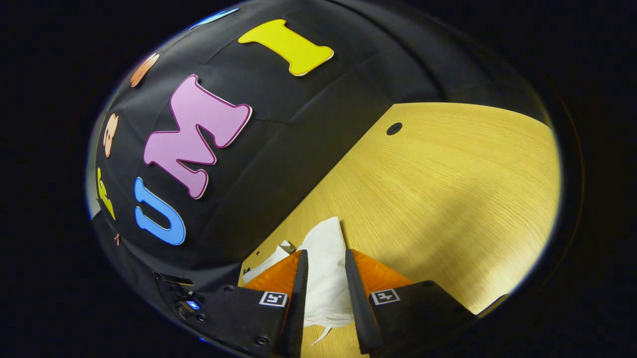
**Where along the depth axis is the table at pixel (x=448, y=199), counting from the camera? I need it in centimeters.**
~16.8 cm

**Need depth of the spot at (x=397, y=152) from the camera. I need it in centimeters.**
~32.5 cm

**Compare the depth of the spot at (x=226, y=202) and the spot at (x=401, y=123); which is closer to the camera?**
the spot at (x=401, y=123)

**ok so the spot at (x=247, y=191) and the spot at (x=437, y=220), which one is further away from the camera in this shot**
the spot at (x=247, y=191)

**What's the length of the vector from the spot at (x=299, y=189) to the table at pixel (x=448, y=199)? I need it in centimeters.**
~44.4 cm

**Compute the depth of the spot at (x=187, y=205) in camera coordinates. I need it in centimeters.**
~40.8 cm

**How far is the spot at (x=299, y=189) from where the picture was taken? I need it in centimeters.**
~53.7 cm

